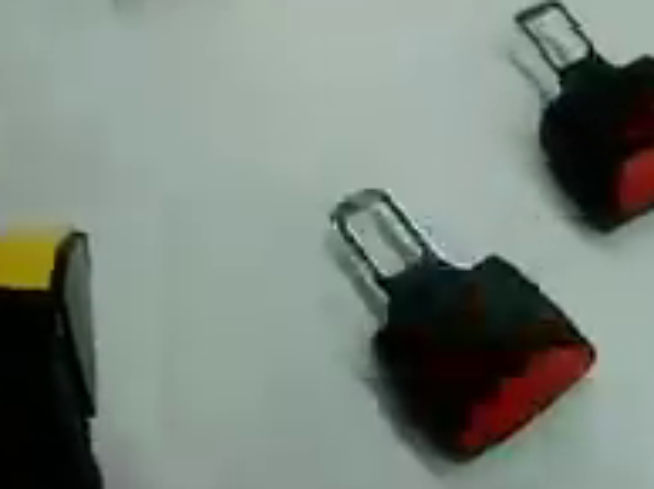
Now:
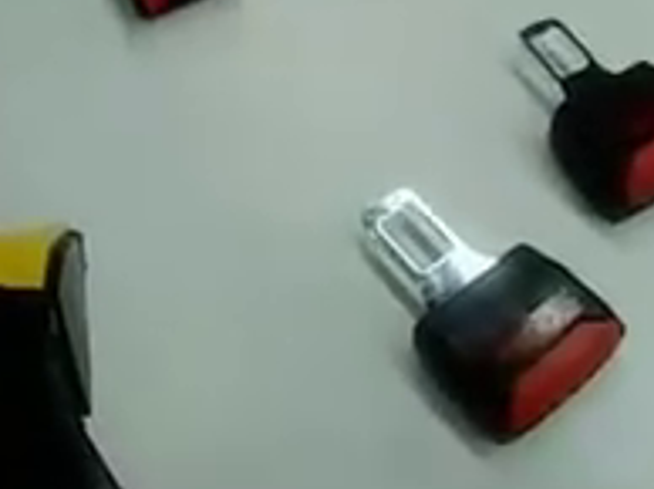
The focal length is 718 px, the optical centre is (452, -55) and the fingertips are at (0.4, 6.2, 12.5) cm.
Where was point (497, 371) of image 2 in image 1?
[457, 389]
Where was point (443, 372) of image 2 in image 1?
[403, 388]
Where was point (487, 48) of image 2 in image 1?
[482, 30]
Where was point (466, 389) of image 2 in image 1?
[426, 407]
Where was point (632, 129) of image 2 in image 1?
[626, 134]
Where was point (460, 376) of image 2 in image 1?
[420, 392]
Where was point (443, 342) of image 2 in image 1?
[404, 356]
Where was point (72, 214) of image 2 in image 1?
[61, 204]
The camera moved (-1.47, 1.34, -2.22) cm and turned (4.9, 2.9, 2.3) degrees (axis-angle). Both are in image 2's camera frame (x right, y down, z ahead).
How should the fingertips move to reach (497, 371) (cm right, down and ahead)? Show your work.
Match in image 1: (457, 389)
Lens distortion: too large to triangulate
Estimated depth ≈ 18.1 cm
Right of the camera ≈ 1.3 cm
Down from the camera ≈ 12.3 cm
Offset = (right, down, depth) − fingertips = (1.3, 12.3, 18.1) − (0.4, 6.2, 12.5) = (0.9, 6.1, 5.6) cm
Between the fingers? no
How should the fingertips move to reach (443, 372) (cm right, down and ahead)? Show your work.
Match in image 1: (403, 388)
Lens distortion: significant, but it mostly cancels in the depth
Without the rotation = (403, 388) rotated by (-4.9, -2.9, -2.3) degrees = (383, 482)
Disparity in y = 482 − 372 = 110 px
Pixels from centre = 482 − (-55) = 537 px
Depth = (focal length × move down − pixels from centre × move ahead) / disparity = (718 × 1.34 − 537 × (-2.22)) / 110 = (962.12 − (-1192.14)) / 110 = 2154.26 / 110 = 19.6 cm
Right of the camera ≈ -0.3 cm
Down from the camera ≈ 13.4 cm
Offset = (right, down, depth) − fingertips = (-0.3, 13.4, 19.6) − (0.4, 6.2, 12.5) = (-0.7, 7.2, 7.1) cm
Between the fingers? no
